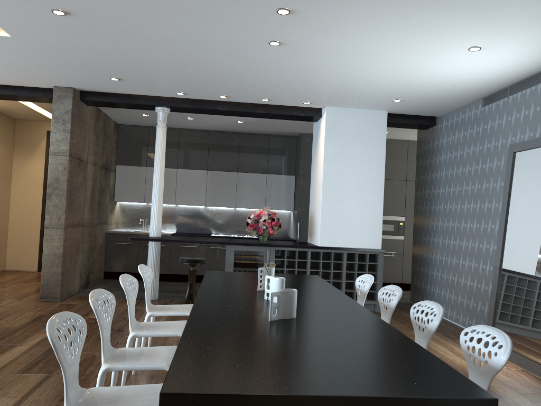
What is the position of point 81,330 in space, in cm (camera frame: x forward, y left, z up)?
(230, 93, -63)

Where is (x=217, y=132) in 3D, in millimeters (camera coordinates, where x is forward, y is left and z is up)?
(9421, 1057, 1418)

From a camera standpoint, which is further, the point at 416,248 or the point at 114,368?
the point at 416,248

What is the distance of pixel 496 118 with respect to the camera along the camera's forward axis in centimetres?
567

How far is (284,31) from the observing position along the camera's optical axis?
4204 millimetres

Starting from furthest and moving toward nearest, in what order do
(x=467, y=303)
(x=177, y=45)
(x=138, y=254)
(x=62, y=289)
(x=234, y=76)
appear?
(x=138, y=254) → (x=62, y=289) → (x=467, y=303) → (x=234, y=76) → (x=177, y=45)

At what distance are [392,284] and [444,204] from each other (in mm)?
2826

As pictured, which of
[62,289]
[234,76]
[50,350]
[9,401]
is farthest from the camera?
[62,289]

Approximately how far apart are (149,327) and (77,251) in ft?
13.3

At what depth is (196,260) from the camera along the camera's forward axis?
255 inches

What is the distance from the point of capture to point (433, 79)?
5.36 metres

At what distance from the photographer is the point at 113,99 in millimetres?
6901

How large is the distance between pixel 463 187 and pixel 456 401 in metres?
5.19

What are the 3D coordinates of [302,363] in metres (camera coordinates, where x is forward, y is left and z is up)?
(1.96, -0.13, -0.67)

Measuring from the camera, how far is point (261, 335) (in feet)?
7.86

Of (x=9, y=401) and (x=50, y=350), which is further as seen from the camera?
(x=50, y=350)

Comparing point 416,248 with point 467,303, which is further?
point 416,248

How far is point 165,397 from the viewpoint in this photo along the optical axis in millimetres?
1575

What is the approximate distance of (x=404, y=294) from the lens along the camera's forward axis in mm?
8790

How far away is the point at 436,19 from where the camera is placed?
3.78 metres

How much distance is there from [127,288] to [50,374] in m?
1.06

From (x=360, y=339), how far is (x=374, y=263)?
4664mm

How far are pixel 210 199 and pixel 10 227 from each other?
3.97 m
